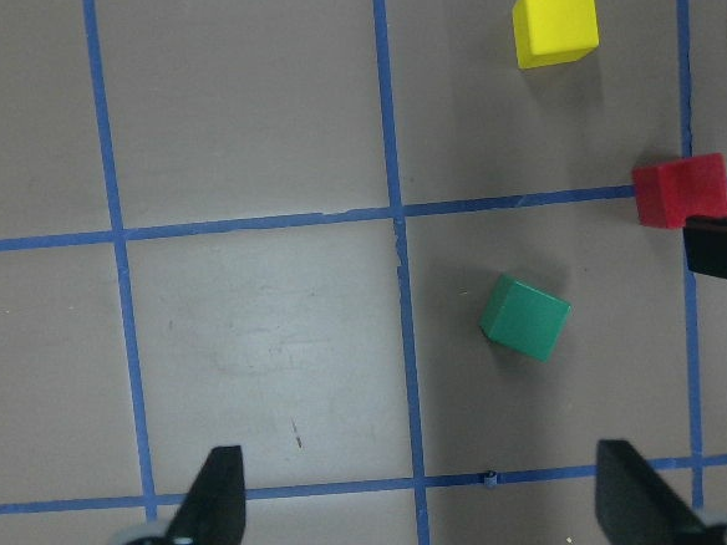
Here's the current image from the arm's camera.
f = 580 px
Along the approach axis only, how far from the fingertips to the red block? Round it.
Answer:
28 cm
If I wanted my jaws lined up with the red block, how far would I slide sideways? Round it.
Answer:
right by 22 cm
